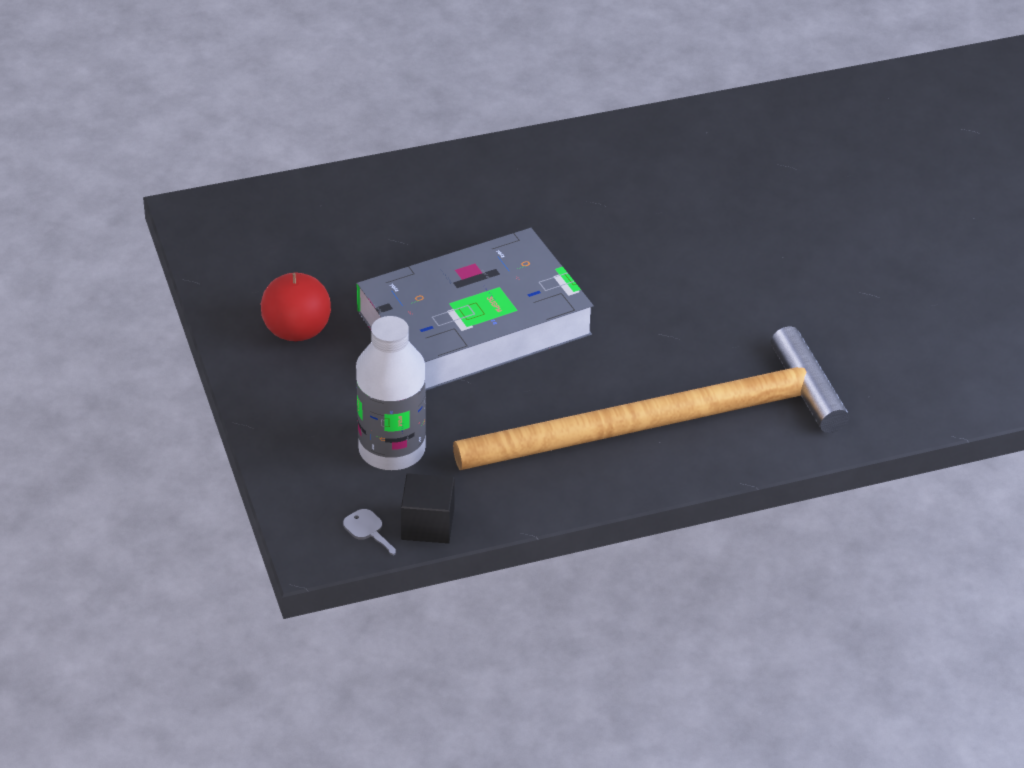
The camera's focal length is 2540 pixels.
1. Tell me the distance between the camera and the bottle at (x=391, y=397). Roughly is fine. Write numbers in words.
Seven feet.
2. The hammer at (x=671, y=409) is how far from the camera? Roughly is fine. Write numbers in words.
Seven feet.
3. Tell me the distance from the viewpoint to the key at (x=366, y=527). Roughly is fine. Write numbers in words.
Seven feet.
